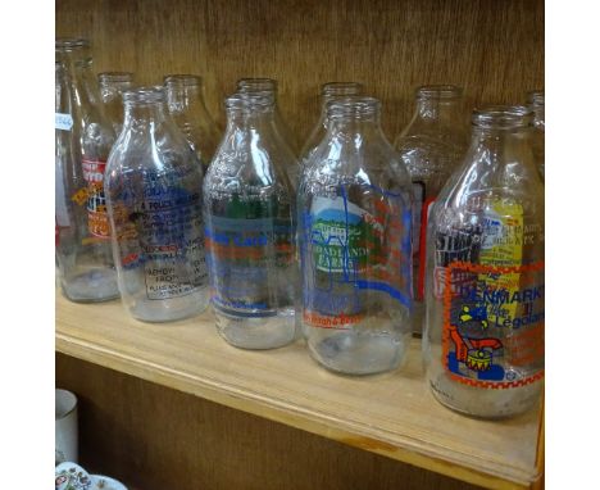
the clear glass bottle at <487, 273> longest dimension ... 170 millimeters
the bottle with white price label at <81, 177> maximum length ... 186 millimeters
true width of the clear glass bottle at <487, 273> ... 62 millimeters
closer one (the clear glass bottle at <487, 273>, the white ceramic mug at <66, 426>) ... the clear glass bottle
